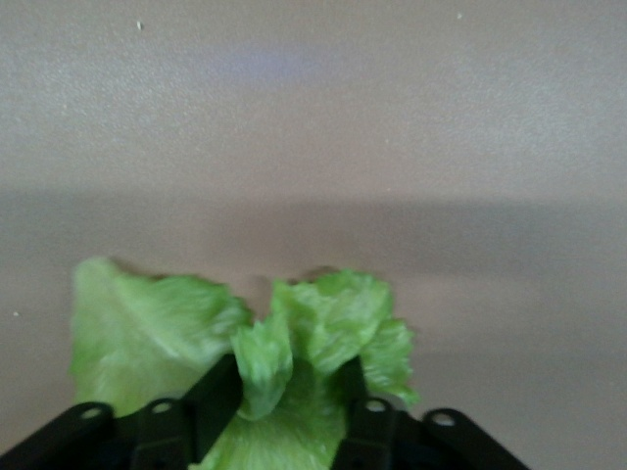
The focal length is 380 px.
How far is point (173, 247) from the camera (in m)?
0.15
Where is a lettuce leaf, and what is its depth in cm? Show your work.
Location: (284, 371)
Edge pixels: (72, 360), (408, 376)
Apparent span = √((408 - 72)² + (376 - 360)²) = 336 px
Real span ≈ 13.3 cm
Depth = focal length × real span / apparent span = 380 × 13.3 / 336 = 15.0 cm
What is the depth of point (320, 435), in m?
0.14
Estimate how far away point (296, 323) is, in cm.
14.0
